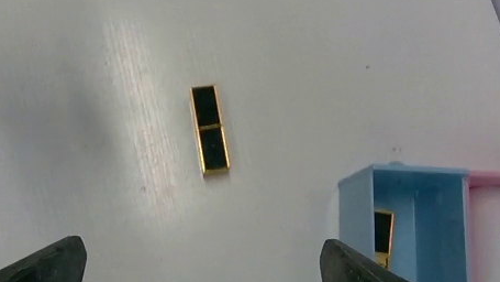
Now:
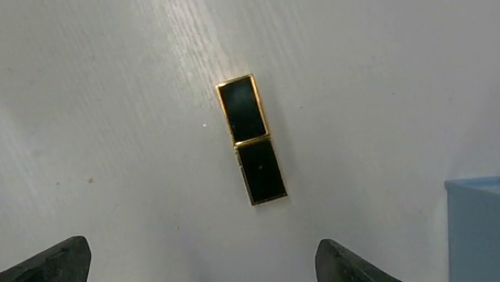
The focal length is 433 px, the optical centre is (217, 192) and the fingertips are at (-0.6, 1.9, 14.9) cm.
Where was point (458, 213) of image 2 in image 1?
[344, 196]
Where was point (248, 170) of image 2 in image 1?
[204, 146]
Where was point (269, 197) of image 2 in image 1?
[216, 167]
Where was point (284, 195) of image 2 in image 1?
[226, 167]
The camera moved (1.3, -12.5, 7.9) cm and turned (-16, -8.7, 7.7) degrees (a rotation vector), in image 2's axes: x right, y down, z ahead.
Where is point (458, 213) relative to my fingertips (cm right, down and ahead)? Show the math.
In image 1: (344, 196)
Lens distortion: small
Without the rotation = (344, 196) rotated by (16, 8.7, -7.7) degrees = (418, 45)
Disparity in y = 45 - 213 = -168 px
Pixels from centre = 45 - 192 = -147 px
Depth = (focal length × move down - pixels from centre × move ahead) / disparity = (433 × (-12.5) - (-147) × 7.9) / (-168) = (-5412.5 - (-1161.3)) / (-168) = -4251.2 / (-168) = 25.3 cm
Right of the camera ≈ 14.3 cm
Down from the camera ≈ 1.2 cm
Offset = (right, down, depth) - fingertips = (14.3, 1.2, 25.3) - (-0.6, 1.9, 14.9) = (14.9, -0.7, 10.4) cm
Between the fingers? no
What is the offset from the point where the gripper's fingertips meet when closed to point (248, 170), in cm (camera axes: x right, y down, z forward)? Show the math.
In image 1: (204, 146)
Lens distortion: small
Without the rotation = (204, 146) rotated by (16, 8.7, -7.7) degrees = (257, 14)
Disparity in y = 14 - 170 = -156 px
Pixels from centre = 14 - 192 = -178 px
Depth = (focal length × move down - pixels from centre × move ahead) / disparity = (433 × (-12.5) - (-178) × 7.9) / (-156) = (-5412.5 - (-1406.2)) / (-156) = -4006.3 / (-156) = 25.7 cm
Right of the camera = (x - centre x) × depth / focal length = (248 - 217) × 25.7 / 433 = 1.8 cm
Down from the camera = (y - centre y) × depth / focal length = (170 - 192) × 25.7 / 433 = -1.3 cm
Offset = (right, down, depth) - fingertips = (1.8, -1.3, 25.7) - (-0.6, 1.9, 14.9) = (2.4, -3.2, 10.8) cm
Between the fingers? no
